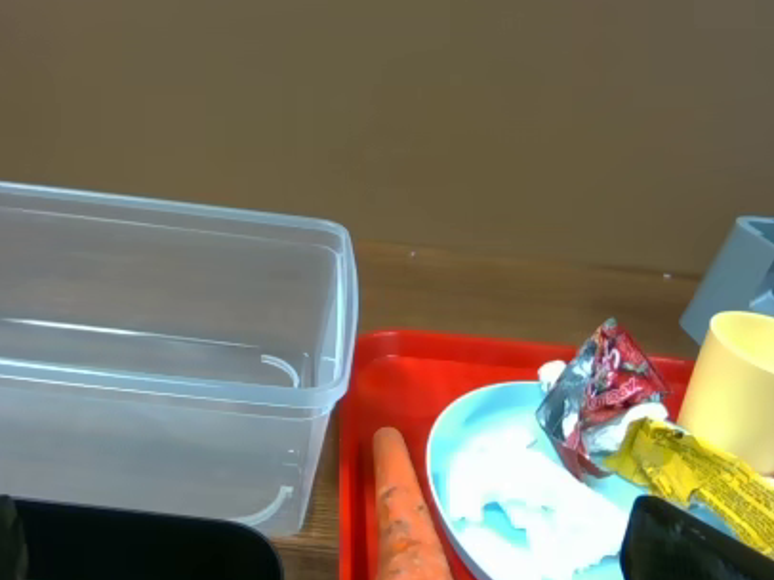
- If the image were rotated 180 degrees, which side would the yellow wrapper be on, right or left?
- left
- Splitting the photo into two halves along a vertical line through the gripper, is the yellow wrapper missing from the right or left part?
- left
